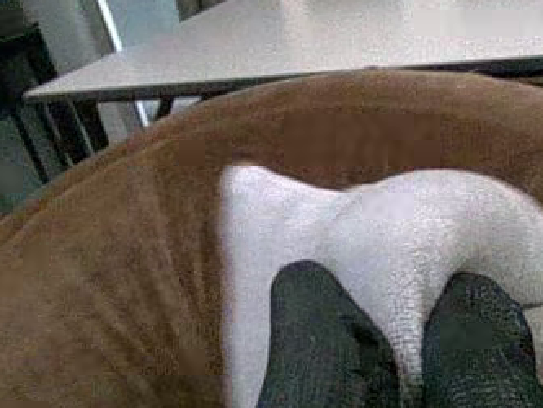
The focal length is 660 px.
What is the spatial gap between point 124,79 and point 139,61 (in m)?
0.108

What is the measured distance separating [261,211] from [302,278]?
0.059 m

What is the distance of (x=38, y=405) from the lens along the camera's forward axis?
0.742 meters

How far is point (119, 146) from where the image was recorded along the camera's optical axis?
2.735 feet

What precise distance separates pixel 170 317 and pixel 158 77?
1.300 feet

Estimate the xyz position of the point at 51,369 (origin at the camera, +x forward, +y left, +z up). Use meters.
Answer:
(0.748, 0.242, -0.184)

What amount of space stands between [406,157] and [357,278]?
0.572m

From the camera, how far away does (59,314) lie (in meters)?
0.754

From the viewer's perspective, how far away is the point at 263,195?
0.147 metres

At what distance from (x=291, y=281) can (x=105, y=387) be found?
742mm

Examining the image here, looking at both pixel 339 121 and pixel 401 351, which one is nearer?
pixel 401 351

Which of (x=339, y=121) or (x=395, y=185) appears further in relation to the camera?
(x=339, y=121)

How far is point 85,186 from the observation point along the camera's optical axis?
2.614 feet

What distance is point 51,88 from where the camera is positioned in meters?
1.123

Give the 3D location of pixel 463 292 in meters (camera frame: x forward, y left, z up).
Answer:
(0.079, -0.024, -0.011)

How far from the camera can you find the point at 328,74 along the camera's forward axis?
0.774 metres

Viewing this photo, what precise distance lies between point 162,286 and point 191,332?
0.063m

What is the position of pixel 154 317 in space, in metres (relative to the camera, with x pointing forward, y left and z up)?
(0.775, 0.134, -0.132)

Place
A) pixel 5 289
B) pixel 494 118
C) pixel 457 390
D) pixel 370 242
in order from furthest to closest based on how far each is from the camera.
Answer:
pixel 5 289, pixel 494 118, pixel 370 242, pixel 457 390

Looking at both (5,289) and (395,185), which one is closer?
(395,185)

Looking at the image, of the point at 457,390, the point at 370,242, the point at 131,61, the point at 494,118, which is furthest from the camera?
the point at 131,61

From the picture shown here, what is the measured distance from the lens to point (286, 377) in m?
0.066

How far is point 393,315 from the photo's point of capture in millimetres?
75
